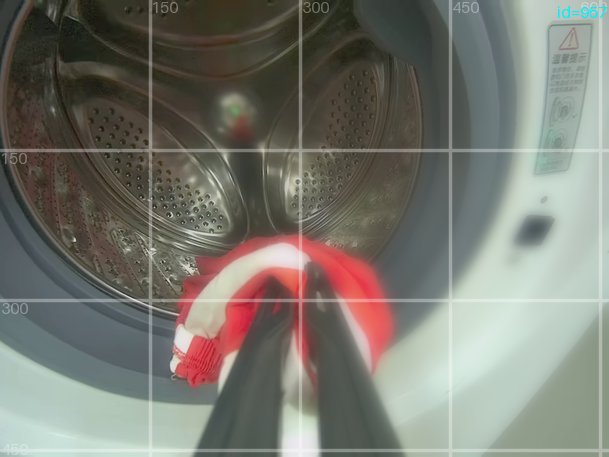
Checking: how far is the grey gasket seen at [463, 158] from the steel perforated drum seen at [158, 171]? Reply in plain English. The real-world distance between the grey gasket seen at [463, 158] and the steel perforated drum seen at [158, 171] is approximately 0.467 meters.
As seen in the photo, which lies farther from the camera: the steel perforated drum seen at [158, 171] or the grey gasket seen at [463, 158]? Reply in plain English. Comparing the steel perforated drum seen at [158, 171] with the grey gasket seen at [463, 158], the object at greater depth is the steel perforated drum.
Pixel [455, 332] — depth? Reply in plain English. The distance between the camera and pixel [455, 332] comes out to 0.252 meters.
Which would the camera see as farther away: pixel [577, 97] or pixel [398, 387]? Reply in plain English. Given pixel [577, 97] and pixel [398, 387], the farther one from the lens is pixel [398, 387].
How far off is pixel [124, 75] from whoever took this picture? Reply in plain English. From where the picture was taken, pixel [124, 75] is about 0.436 meters away.
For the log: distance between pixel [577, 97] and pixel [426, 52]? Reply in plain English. Between pixel [577, 97] and pixel [426, 52], the distance is 0.088 meters.
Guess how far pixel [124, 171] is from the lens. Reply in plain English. Relative to the camera, pixel [124, 171] sits at a depth of 0.496 meters.
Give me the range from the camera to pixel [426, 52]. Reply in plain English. Pixel [426, 52] sits 0.170 meters from the camera.
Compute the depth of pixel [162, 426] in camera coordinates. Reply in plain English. Pixel [162, 426] appears at a camera distance of 0.250 meters.
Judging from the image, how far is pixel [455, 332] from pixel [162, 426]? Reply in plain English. The straight-line distance between pixel [455, 332] and pixel [162, 426] is 0.260 meters.
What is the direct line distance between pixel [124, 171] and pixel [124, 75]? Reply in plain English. The straight-line distance between pixel [124, 171] and pixel [124, 75] is 0.143 meters.
